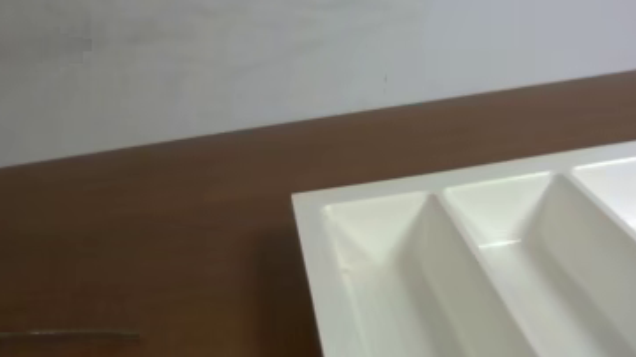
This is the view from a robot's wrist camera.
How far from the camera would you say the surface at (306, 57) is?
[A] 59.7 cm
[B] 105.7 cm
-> A
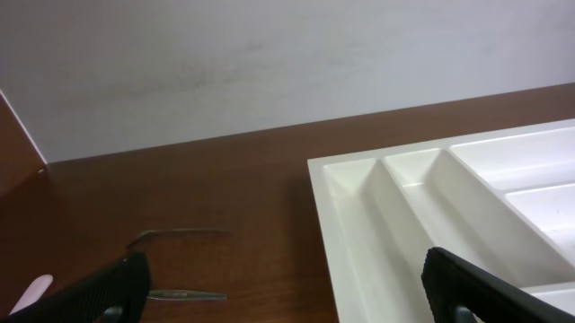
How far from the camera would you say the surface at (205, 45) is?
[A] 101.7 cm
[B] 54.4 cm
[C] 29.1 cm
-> B
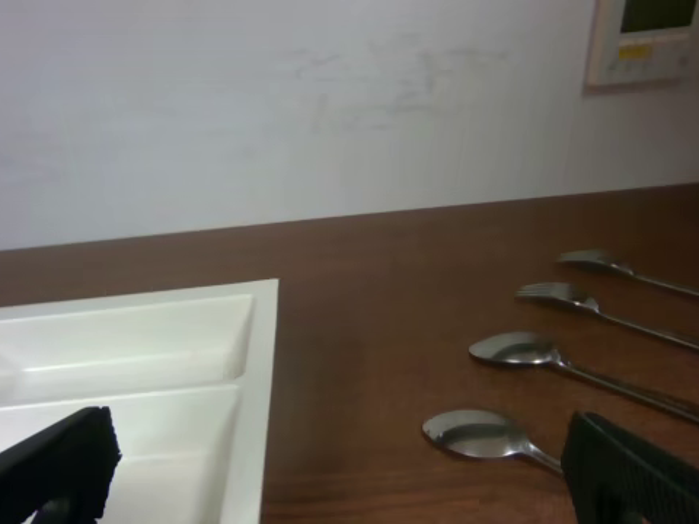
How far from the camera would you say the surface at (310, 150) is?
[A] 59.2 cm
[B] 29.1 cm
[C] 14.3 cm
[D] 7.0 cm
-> A
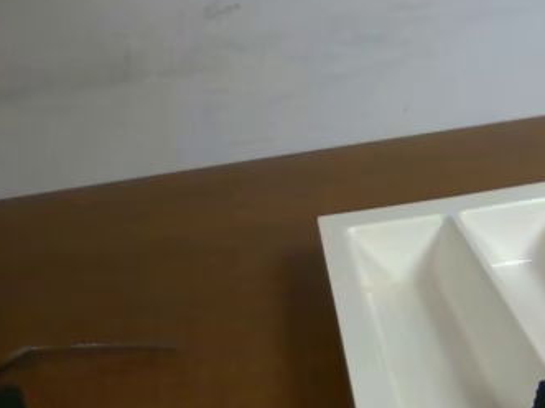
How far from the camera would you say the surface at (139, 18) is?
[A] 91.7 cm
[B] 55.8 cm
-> B
